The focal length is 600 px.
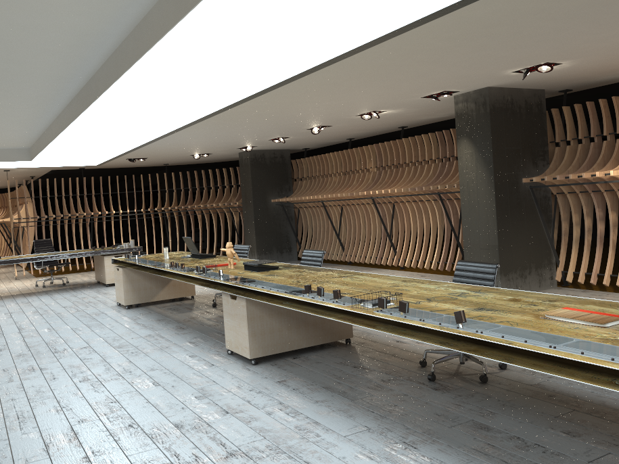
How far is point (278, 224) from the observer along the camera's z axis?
48.3 ft

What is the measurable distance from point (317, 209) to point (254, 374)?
9196 mm

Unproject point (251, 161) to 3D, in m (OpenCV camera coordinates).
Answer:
(-1.38, -1.70, 14.34)

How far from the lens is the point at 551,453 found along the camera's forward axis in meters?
3.27

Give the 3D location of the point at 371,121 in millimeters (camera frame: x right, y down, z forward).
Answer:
(1085, -1950, 10524)

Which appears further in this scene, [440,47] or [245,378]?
[440,47]

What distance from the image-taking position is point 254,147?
537 inches

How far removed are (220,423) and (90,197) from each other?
29641 millimetres

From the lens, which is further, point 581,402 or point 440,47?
point 440,47

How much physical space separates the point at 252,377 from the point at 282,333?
627mm

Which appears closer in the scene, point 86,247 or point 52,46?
point 52,46

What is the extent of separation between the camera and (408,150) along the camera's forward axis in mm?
11306

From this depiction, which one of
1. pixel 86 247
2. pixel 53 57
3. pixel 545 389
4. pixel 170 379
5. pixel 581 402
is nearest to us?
pixel 581 402

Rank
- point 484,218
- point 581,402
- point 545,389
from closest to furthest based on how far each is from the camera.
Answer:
point 581,402 → point 545,389 → point 484,218

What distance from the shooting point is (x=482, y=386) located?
175 inches

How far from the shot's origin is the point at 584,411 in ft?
12.6

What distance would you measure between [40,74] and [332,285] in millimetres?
3253

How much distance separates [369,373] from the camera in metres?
4.96

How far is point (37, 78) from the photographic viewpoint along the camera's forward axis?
5.56 metres

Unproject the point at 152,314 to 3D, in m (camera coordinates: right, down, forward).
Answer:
(-2.23, 1.17, 8.57)

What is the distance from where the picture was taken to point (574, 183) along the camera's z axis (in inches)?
299

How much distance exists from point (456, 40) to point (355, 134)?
7219 mm

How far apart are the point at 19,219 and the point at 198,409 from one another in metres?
12.4
